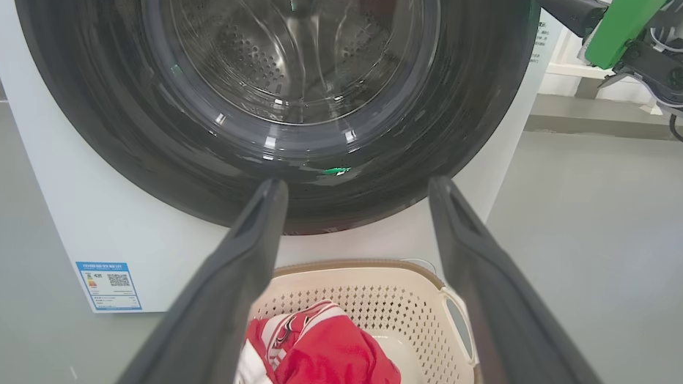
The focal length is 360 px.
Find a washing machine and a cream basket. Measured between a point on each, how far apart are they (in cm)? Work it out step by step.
Washing machine: pixel (257, 26), depth ≈ 41.9 cm
Cream basket: pixel (390, 294), depth ≈ 58.5 cm
Gap across the image ≈ 41.6 cm
Depth gap = 58.5 − 41.9 = 16.6 cm
Total distance = √(gap across the image² + depth gap²) = √(41.6² + 16.6²) = 44.8 cm
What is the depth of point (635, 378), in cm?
59.9
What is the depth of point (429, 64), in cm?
41.2
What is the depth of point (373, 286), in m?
0.577
